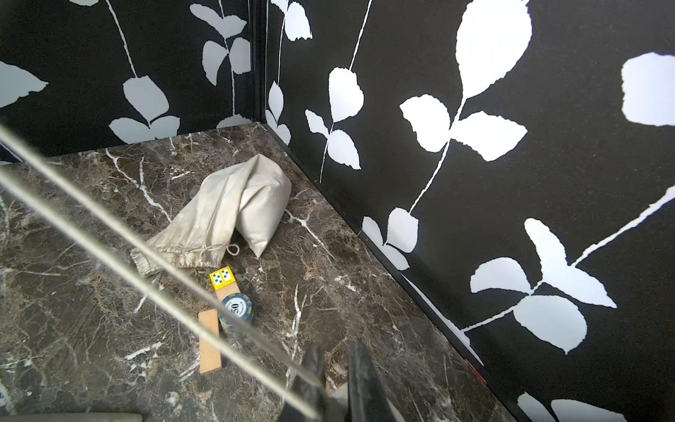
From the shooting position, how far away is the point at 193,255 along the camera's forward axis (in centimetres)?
32.3

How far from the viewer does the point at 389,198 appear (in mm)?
462

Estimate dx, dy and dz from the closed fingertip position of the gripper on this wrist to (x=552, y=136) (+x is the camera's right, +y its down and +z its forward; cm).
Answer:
(23.7, -13.3, 16.1)

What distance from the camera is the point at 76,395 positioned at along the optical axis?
10.59 inches

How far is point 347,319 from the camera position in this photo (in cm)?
39.6

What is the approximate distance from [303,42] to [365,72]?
17.8 centimetres

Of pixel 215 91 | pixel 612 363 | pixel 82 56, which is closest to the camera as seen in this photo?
pixel 612 363

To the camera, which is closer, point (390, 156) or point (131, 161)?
point (390, 156)

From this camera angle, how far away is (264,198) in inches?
15.53

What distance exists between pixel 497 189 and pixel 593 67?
13.7 centimetres

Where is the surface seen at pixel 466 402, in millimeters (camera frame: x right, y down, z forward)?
(203, 266, 362)

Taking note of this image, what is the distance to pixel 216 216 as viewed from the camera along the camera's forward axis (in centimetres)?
36.9

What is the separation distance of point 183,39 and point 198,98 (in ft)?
0.391

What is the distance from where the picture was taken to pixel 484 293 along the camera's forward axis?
380 mm

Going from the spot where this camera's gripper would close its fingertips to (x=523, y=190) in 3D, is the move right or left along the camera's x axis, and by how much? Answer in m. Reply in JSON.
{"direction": "right", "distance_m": 0.235}

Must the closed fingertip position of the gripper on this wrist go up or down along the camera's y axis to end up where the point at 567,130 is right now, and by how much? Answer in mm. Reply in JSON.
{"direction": "up", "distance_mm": 135}

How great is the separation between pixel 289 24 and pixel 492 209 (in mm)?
517

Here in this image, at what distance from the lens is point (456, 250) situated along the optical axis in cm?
39.3

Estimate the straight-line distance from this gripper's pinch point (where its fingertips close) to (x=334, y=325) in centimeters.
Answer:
31.2

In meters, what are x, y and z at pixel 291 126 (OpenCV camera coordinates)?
(-0.114, -0.226, 0.629)

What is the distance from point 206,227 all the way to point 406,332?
1.197ft

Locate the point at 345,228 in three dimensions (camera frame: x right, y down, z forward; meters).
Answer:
(0.025, 0.023, 0.515)

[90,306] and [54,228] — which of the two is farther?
[54,228]

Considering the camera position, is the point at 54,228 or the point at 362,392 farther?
the point at 54,228

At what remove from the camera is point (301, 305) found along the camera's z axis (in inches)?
15.41

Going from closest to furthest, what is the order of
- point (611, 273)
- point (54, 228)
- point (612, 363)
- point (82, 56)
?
point (611, 273) → point (612, 363) → point (54, 228) → point (82, 56)

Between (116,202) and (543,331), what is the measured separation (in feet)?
2.340
